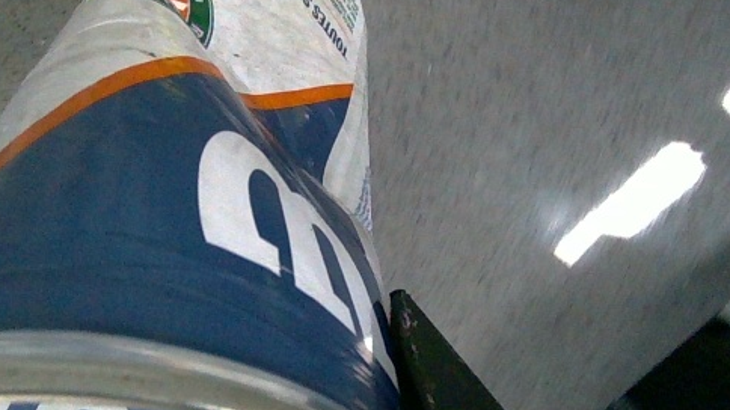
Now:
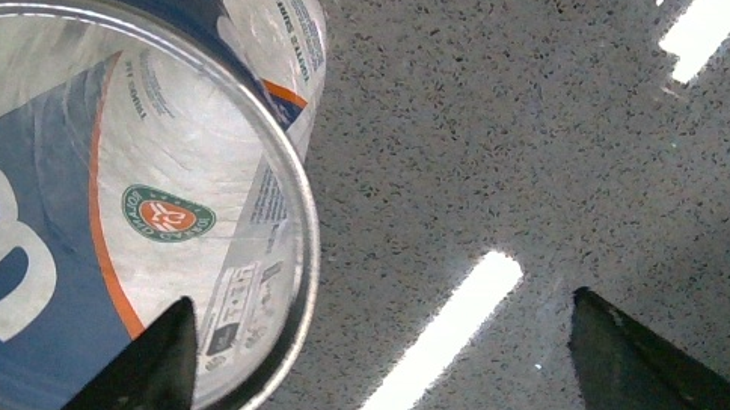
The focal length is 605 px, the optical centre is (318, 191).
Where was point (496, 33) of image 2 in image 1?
[454, 77]
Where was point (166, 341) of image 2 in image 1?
on the gripper
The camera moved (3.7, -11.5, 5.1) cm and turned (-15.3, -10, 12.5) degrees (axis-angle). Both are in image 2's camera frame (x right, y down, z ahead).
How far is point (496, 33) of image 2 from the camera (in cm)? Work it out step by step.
Match in image 1: (454, 77)
Lens distortion: small
Corrected for the turn = (454, 77) rotated by (15.3, 10, -12.5) degrees = (538, -160)
Disparity in y = -160 − 33 = -193 px
Pixels from centre = -160 − 191 = -351 px
Depth = (focal length × move down − pixels from centre × move ahead) / disparity = (605 × (-11.5) − (-351) × 5.1) / (-193) = (-6957.5 − (-1790.1)) / (-193) = -5167.4 / (-193) = 26.8 cm
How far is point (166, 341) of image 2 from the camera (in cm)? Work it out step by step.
Match in image 1: it moves with the camera, so can't triangulate
Depth by eye ≈ 8.7 cm
